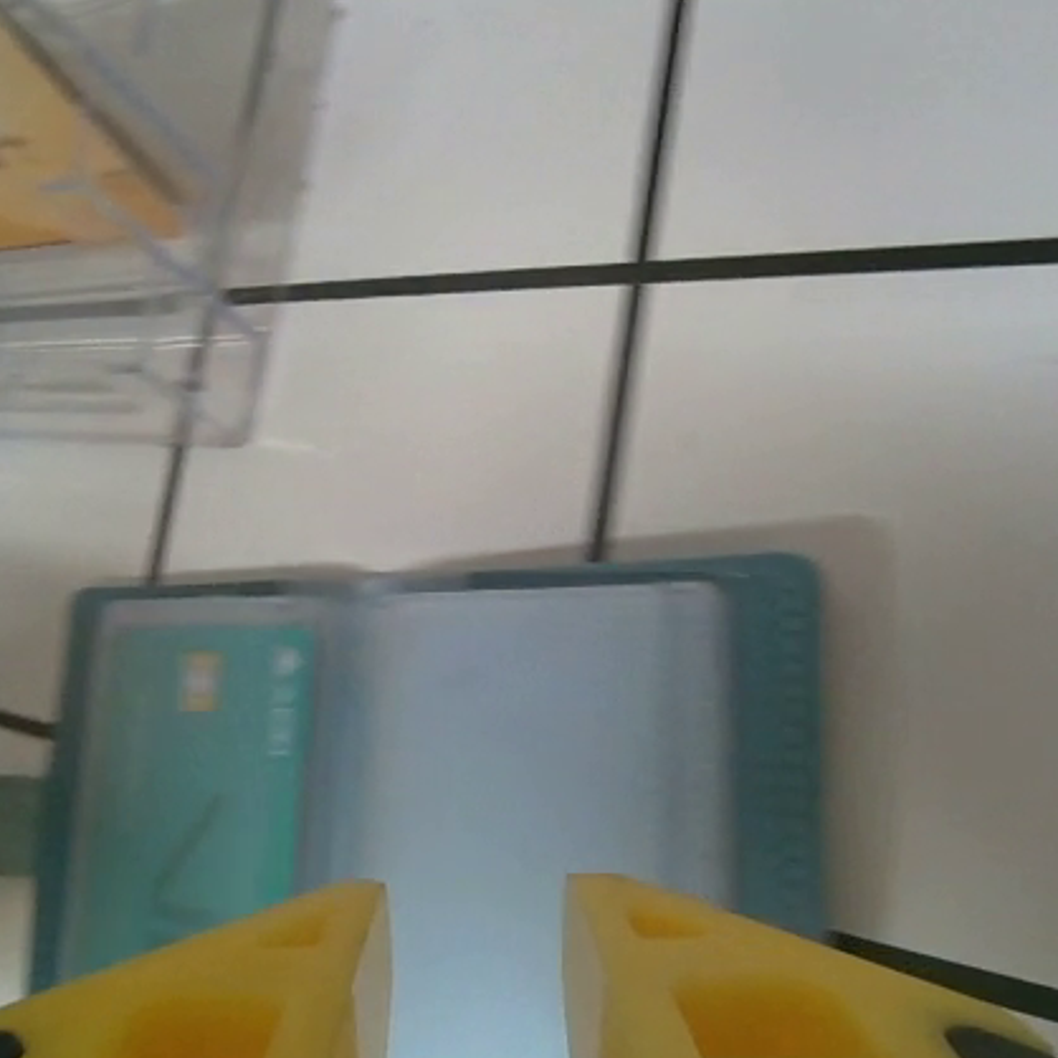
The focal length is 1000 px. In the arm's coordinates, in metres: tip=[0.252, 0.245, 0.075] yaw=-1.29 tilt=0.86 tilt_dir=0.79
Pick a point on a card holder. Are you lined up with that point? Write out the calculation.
Card holder: at (773, 730)
Going straight down, the gripper lands at: (692, 885)
Gap right in the image ≈ 0.016 m
Gap up in the image ≈ 0.020 m
Image right, in the arm's axes = (cos(yaw), sin(yaw)) = (cos(-1.29), sin(-1.29)) = (0.277, -0.961)
Image up, in the arm's axes = (-sin(yaw), cos(yaw)) = (0.961, 0.277)
Move = gap right × image right + gap up × image up = 0.016 × (0.277, -0.961) + 0.020 × (0.961, 0.277) = (0.024, -0.010) m
Target = tip + move = (0.252, 0.245) + (0.024, -0.010) = (0.276, 0.235) m
Length of the move = √(0.024² + (-0.010)²) = 0.026 m
Lined up (within 0.02 m)? 0.026 ≥ 0.02, so no
